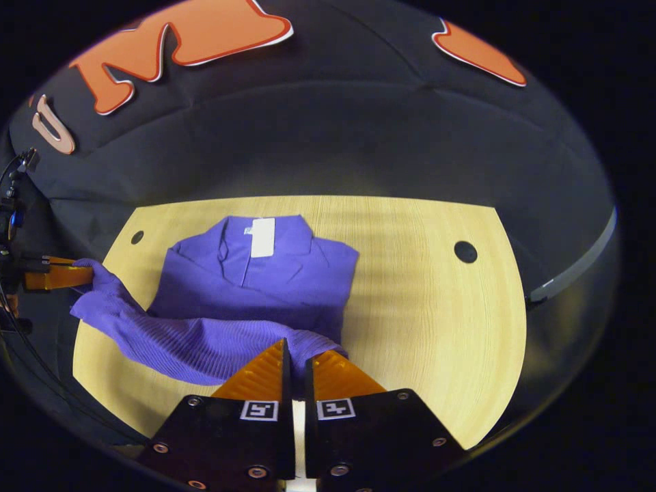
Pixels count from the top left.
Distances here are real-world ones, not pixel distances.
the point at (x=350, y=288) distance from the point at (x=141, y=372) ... 0.45 m
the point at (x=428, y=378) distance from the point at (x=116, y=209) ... 1.01 m
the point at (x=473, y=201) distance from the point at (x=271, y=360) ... 0.55 m
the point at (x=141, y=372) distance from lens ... 0.23 m
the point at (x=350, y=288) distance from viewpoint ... 0.35 m
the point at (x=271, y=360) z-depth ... 0.11 m
